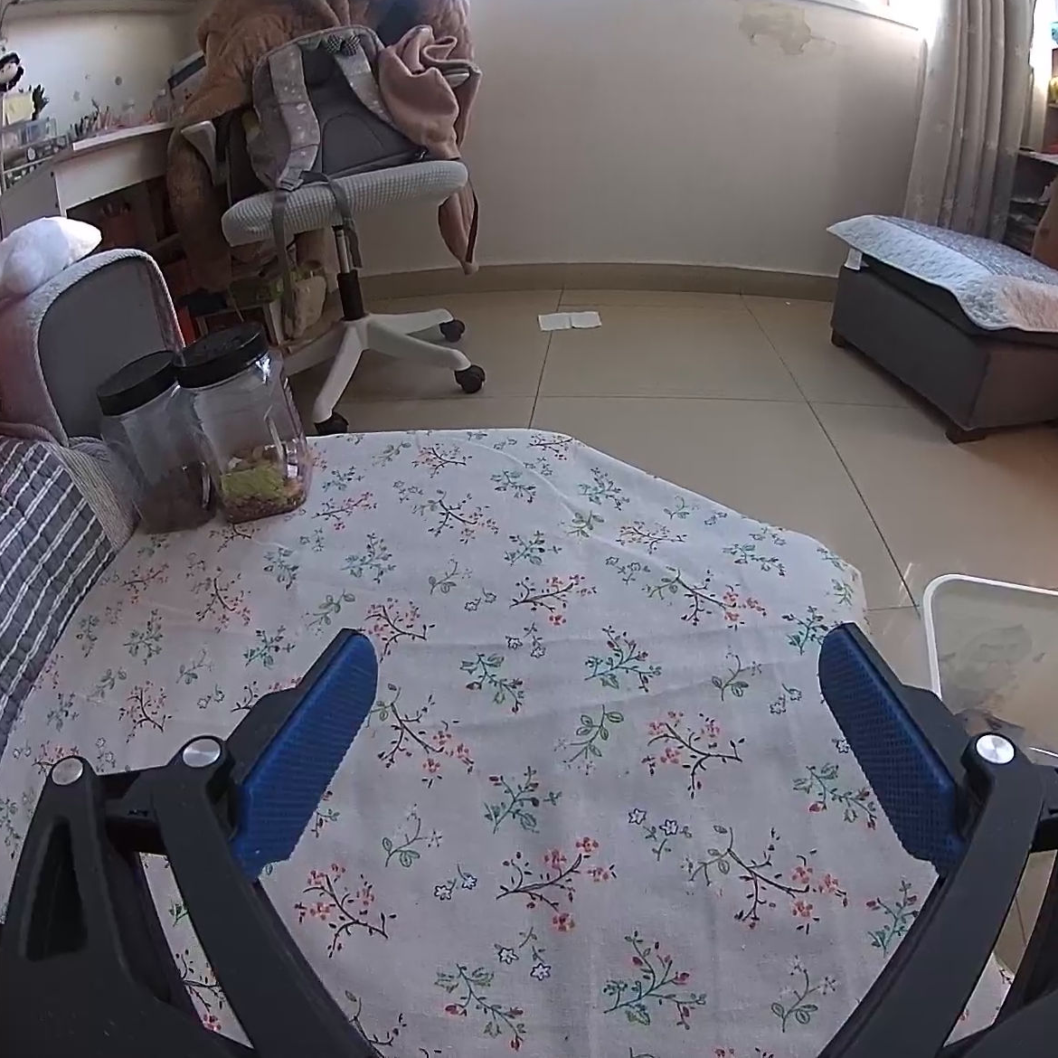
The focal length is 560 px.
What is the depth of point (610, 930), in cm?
19.8
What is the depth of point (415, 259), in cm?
169.0
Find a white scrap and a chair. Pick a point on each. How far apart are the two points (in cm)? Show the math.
White scrap: at (570, 321), depth: about 149.3 cm
Chair: at (357, 199), depth: about 78.7 cm
Offset across the image: about 32.7 cm
Depth offset = 149.3 - 78.7 = 70.6 cm
Total distance = sqrt(offset across the image^2 + depth offset^2) = sqrt(32.7^2 + 70.6^2) = 77.8 cm
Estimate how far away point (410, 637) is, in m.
0.347
